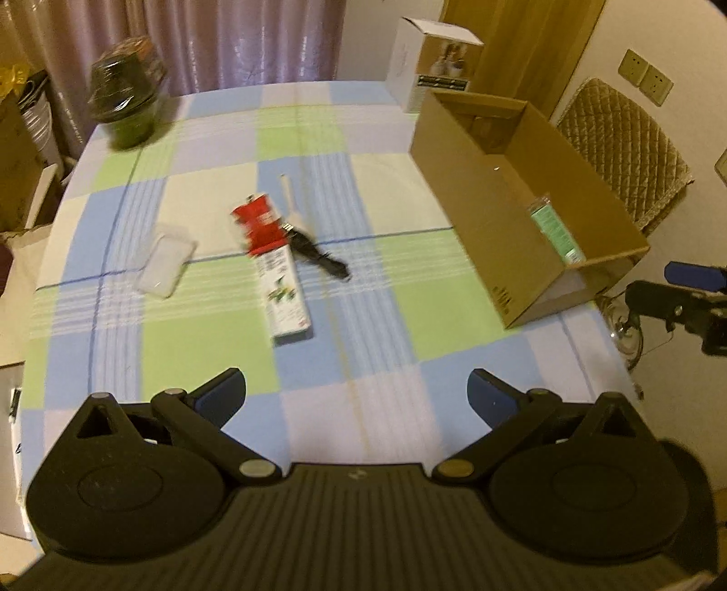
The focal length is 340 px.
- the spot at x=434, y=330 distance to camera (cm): 37.2
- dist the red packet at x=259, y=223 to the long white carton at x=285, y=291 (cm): 8.4
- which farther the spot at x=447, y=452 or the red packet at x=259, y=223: red packet at x=259, y=223
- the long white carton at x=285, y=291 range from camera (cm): 34.4
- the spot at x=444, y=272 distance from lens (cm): 41.8
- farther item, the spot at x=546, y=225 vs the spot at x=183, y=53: spot at x=183, y=53
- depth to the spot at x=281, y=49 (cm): 120.9
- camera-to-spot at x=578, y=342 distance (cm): 38.6
